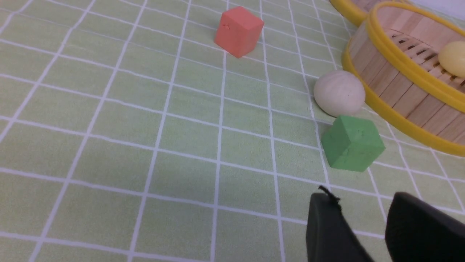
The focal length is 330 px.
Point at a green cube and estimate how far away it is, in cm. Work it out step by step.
Position in the image: (352, 144)
Endpoints: (330, 166), (372, 122)
Apparent size = √((372 − 330)² + (166 − 122)²) = 61 px
True size ≈ 5.5 cm
Distance from the camera = focal length × true size / apparent size = 330 × 5.5 / 61 = 29.8 cm
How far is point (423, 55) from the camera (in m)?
0.471
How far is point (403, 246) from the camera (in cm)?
10.2
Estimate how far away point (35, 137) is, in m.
0.220
